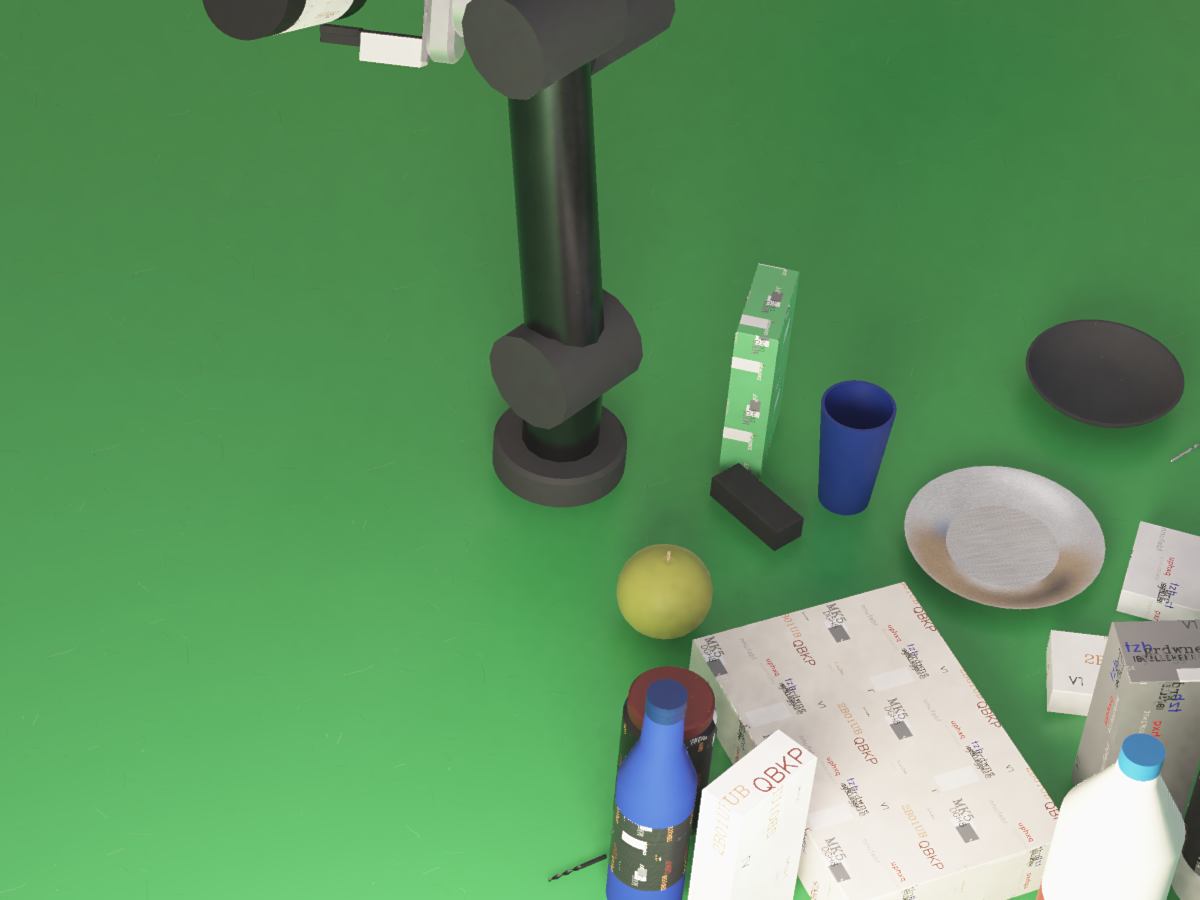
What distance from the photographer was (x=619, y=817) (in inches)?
86.58

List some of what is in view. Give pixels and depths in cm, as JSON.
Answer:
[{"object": "cup", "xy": [852, 443], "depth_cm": 253.1}]

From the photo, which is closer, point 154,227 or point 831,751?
point 831,751

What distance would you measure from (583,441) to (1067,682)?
1.535 feet

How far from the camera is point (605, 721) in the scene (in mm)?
2410

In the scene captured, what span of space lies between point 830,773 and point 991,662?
243 millimetres

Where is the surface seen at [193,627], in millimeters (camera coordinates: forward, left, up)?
(2457, 339, -148)

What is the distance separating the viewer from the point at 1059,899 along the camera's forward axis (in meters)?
2.08

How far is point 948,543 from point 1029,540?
0.07 meters

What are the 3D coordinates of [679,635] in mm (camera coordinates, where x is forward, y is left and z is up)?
(2457, -66, -155)

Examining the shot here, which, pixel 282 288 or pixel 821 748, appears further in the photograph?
pixel 282 288

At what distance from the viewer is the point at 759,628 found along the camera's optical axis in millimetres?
2417

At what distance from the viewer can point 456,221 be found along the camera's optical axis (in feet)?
9.40

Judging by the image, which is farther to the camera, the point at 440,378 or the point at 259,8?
the point at 440,378

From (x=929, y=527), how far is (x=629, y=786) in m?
0.52

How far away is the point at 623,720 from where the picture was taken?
225.3 centimetres

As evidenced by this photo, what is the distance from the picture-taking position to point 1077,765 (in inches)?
93.61

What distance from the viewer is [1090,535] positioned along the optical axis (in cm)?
258.3
